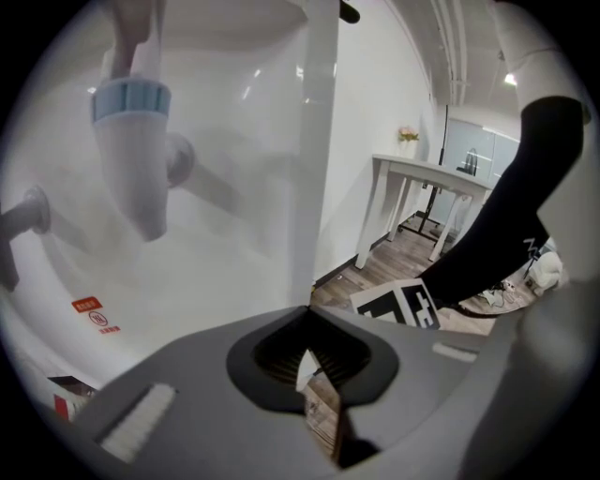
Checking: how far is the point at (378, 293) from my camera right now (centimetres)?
Roughly 11.7cm.
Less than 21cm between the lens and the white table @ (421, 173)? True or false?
false
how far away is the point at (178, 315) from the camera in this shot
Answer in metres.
It's 0.089m away.
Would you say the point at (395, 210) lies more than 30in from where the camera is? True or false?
true
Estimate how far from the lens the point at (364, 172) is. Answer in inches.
It's roughly 25.0in from the lens.
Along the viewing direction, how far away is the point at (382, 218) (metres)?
1.063m from the camera.
